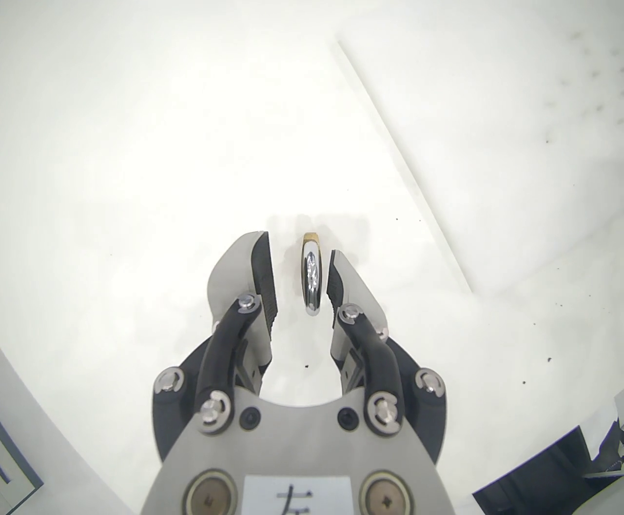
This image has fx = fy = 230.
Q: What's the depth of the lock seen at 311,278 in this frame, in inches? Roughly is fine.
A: Estimated at 5 in.
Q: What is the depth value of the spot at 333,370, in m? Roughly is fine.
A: The spot at 333,370 sits about 0.17 m away.
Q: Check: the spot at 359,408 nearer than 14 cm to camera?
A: Yes.
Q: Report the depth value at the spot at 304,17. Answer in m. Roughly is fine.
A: Roughly 0.14 m from the viewpoint.
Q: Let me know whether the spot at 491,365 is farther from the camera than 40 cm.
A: No.
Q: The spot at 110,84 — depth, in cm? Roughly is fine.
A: I'd say 15 cm.
